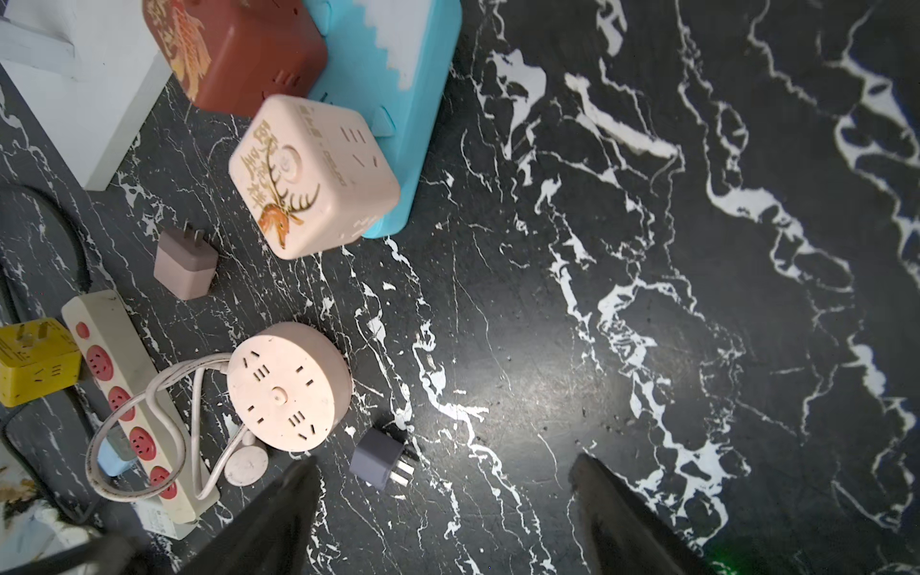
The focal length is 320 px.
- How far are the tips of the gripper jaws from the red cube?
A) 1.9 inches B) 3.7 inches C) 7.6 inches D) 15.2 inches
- C
